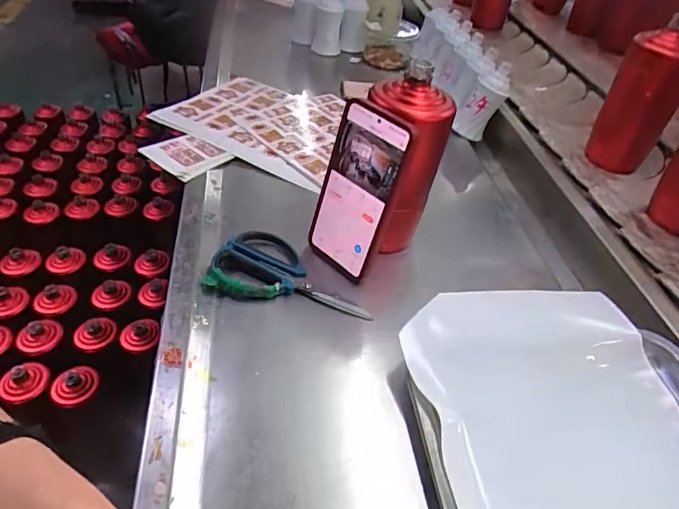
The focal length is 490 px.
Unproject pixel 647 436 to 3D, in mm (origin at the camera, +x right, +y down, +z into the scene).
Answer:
(251, 148, 401)

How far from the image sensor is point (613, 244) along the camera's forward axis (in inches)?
22.78

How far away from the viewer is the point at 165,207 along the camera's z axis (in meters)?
1.212

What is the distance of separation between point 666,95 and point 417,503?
0.615 meters

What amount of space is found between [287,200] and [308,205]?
32mm

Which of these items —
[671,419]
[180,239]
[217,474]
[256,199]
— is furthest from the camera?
[256,199]

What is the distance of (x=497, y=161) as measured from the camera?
813 mm

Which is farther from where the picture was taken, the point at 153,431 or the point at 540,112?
the point at 540,112

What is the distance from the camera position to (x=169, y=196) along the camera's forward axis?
4.044 ft

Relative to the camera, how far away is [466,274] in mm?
596

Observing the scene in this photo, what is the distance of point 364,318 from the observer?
474 mm

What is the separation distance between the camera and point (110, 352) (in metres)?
0.921

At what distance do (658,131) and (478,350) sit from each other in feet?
1.546

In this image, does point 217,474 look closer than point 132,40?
Yes

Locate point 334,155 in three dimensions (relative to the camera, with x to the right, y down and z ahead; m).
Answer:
(-0.005, -0.098, 0.488)

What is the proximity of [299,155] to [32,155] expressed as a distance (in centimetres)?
100.6

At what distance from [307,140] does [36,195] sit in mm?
894

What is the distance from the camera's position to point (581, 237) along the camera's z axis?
0.599m

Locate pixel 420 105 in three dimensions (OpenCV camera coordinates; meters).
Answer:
(0.076, -0.139, 0.460)

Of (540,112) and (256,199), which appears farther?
(540,112)

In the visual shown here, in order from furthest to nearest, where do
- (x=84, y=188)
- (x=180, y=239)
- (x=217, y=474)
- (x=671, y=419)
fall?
1. (x=84, y=188)
2. (x=180, y=239)
3. (x=671, y=419)
4. (x=217, y=474)

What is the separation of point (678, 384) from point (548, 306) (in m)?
0.125

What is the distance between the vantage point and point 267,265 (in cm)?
49.7
